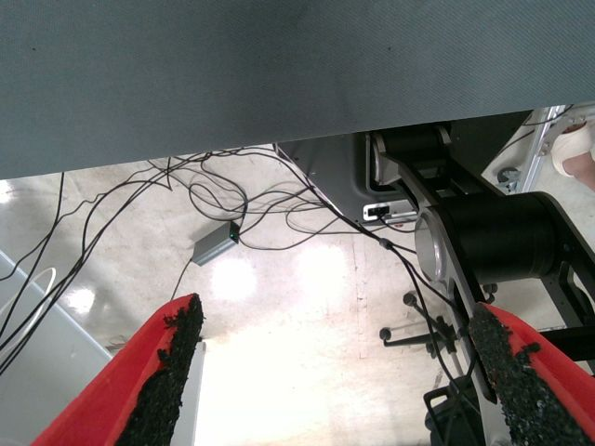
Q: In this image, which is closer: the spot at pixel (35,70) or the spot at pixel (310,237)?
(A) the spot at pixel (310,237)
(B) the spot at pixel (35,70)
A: (B)
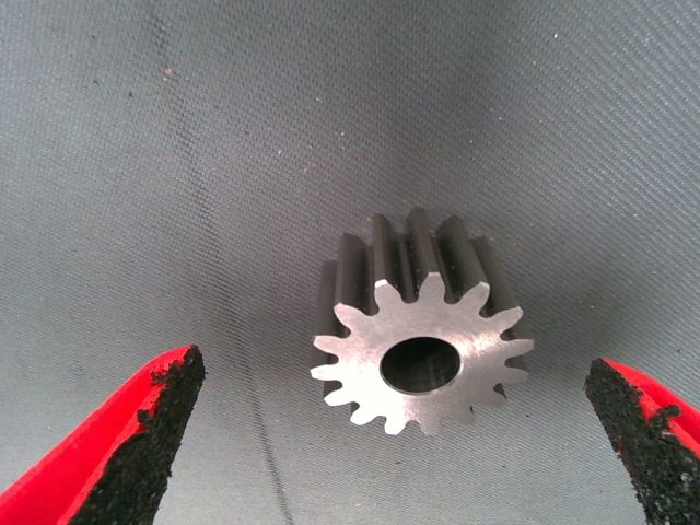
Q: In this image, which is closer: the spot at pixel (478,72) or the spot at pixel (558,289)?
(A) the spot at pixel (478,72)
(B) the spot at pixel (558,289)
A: (A)
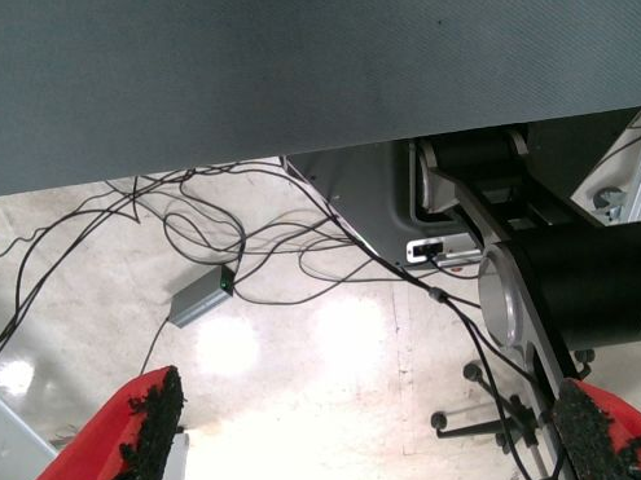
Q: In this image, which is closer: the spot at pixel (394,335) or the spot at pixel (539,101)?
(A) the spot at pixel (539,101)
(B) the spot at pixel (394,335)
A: (A)
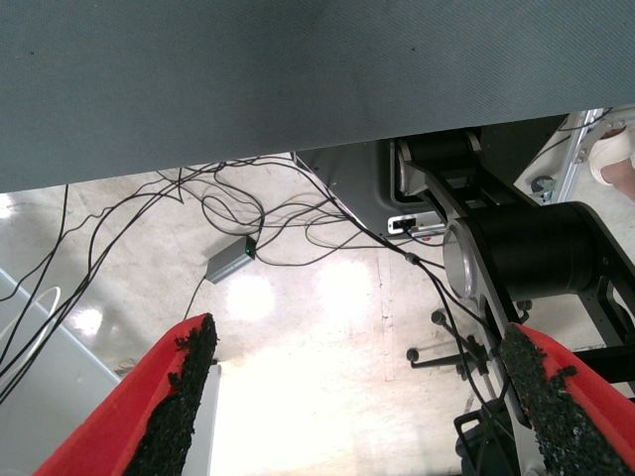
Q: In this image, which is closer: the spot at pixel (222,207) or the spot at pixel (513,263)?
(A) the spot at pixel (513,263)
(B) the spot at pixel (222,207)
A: (A)
